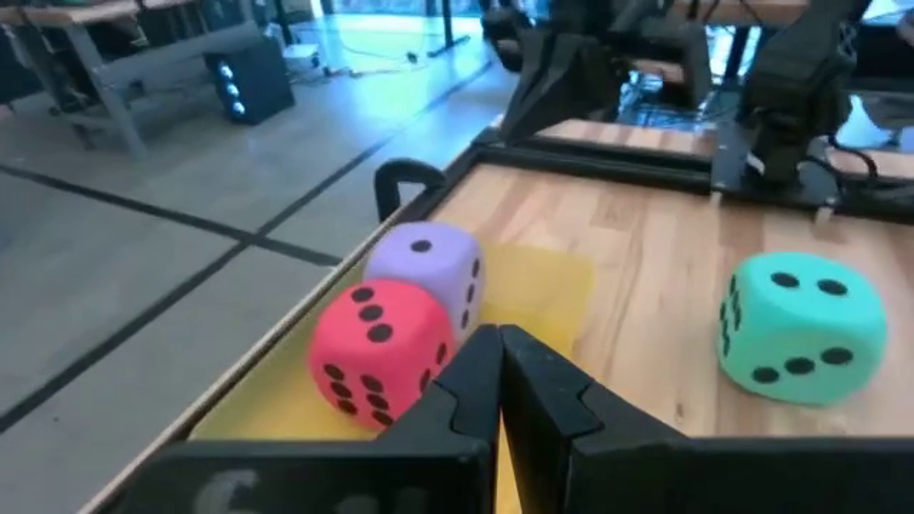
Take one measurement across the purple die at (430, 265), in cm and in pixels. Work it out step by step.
Real span ≈ 9.4 cm
Opposite edges: (385, 235), (480, 298)
Span in the image = √((480 - 385)² + (298 - 235)²) = 114 px
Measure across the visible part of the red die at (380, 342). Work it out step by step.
Real span ≈ 10.1 cm
Opposite edges: (331, 403), (423, 290)
Span in the image = √((423 - 331)² + (403 - 290)²) = 146 px
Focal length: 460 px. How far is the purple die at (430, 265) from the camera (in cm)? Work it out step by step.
Depth = focal length × real span / span in the image = 460 × 9.4 / 114 = 37.9 cm
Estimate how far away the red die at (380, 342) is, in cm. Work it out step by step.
Depth = focal length × real span / span in the image = 460 × 10.1 / 146 = 31.8 cm
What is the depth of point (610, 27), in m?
0.30
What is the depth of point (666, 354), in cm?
37.2
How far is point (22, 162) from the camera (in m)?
3.10
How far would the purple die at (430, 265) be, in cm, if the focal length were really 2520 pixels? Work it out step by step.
Depth = focal length × real span / span in the image = 2520 × 9.4 / 114 = 207.8 cm
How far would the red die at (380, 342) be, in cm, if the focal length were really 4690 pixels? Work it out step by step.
Depth = focal length × real span / span in the image = 4690 × 10.1 / 146 = 324.4 cm
